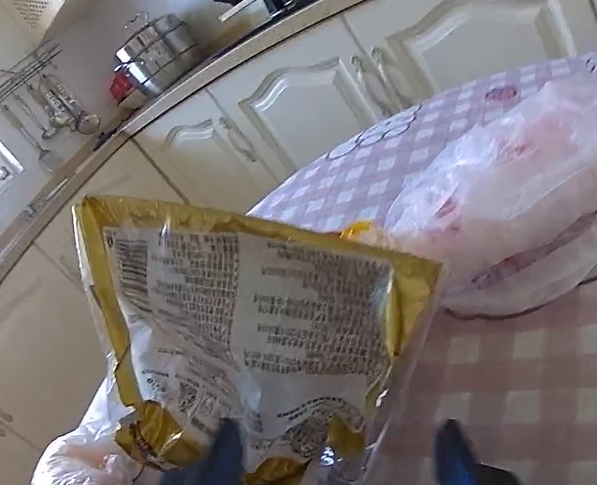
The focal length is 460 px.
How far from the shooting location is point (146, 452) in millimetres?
162

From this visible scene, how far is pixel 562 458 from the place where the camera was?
0.338 ft

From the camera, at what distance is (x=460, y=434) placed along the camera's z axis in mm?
99

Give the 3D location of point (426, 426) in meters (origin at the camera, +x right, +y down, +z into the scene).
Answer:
(0.043, 0.061, 0.140)

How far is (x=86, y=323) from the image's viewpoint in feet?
3.77

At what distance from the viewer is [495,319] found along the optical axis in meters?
0.15

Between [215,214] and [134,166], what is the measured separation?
1286mm

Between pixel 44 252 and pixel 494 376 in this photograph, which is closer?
pixel 494 376

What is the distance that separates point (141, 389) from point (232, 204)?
1183 millimetres

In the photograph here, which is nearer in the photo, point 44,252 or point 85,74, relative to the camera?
point 44,252

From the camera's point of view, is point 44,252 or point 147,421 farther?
point 44,252

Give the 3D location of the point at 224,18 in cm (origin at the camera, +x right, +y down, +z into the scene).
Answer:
(-18.2, -54.3, 99.8)

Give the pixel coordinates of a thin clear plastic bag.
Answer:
[531,181]

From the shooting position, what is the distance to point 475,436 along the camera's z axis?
0.412ft

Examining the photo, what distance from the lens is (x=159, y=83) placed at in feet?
4.95

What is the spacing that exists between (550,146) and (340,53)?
73.0 centimetres

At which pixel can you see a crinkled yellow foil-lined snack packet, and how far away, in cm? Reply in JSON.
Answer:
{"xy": [257, 322], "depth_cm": 11.9}

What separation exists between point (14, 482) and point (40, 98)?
1422mm

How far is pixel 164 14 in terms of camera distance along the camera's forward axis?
1571 mm
